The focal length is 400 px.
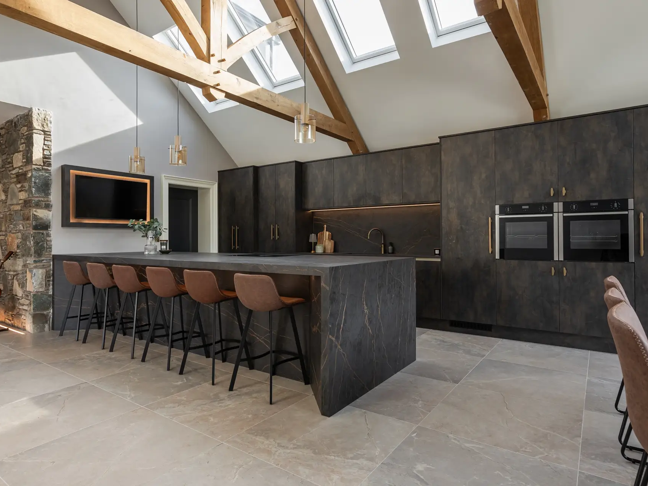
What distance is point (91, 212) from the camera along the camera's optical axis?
212 inches

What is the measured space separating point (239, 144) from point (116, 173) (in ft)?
7.14

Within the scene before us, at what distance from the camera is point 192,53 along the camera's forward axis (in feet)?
20.9

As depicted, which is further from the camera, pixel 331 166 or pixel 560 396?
pixel 331 166

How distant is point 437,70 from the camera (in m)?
4.73

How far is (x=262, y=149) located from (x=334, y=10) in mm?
2746

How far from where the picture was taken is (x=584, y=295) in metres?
4.11

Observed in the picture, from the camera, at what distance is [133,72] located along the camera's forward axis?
591 centimetres

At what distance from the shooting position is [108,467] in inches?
76.8

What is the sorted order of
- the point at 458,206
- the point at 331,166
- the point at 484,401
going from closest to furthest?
the point at 484,401 < the point at 458,206 < the point at 331,166

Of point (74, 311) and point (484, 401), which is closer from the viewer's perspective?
point (484, 401)

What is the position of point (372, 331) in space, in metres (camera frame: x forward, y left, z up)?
(3.05, -0.37, -0.68)

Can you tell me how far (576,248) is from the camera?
4153mm

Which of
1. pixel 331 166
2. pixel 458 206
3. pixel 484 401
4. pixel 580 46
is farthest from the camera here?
pixel 331 166

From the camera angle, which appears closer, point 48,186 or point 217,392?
point 217,392

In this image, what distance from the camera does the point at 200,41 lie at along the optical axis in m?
4.07

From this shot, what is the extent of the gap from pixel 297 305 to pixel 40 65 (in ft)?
14.9

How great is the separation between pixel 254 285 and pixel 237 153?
5097mm

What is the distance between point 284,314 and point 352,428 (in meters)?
1.13

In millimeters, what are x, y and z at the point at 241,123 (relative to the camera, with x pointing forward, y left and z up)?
(6681, 1380, 2001)

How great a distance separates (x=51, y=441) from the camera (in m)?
2.21

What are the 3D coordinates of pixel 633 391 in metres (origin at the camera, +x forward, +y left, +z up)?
(1.22, -0.94, -0.45)

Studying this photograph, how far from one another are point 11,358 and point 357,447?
3519 mm
